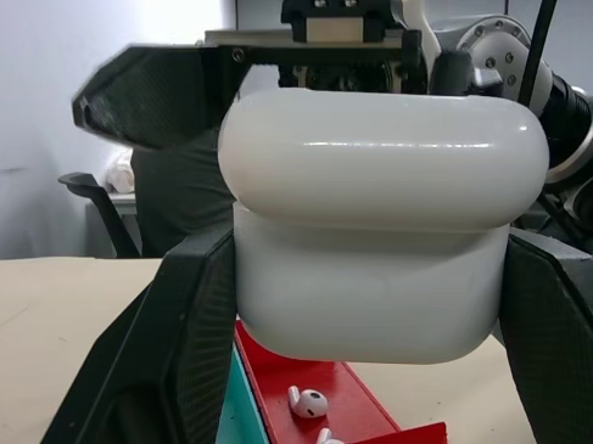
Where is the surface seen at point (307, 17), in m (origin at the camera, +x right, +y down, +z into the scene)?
(0.003, -0.065, 0.149)

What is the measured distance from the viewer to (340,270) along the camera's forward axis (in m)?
0.085

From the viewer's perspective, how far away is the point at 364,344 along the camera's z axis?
0.087 meters

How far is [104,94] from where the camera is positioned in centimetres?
11.7

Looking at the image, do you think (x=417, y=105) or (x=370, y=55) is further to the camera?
(x=370, y=55)

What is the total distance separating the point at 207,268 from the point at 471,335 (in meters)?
0.048

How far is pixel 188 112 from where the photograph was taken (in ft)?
0.466

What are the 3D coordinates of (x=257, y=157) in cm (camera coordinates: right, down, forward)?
(-0.6, -1.0, 7.6)

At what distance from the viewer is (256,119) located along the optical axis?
78mm

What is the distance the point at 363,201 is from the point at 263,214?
18 mm

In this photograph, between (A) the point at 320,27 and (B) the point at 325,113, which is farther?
(A) the point at 320,27

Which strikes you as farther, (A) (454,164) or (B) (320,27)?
(B) (320,27)

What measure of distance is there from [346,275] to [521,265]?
1.22 inches

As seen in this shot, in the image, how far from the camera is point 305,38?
0.492ft

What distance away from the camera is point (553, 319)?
0.069m

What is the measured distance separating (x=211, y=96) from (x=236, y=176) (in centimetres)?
7.9

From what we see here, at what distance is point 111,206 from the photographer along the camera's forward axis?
37.51 inches

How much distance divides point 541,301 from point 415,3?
0.392ft

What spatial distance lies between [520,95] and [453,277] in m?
0.173

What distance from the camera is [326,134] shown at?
0.075 m

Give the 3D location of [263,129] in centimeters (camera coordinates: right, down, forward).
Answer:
(-0.5, -1.5, 7.7)
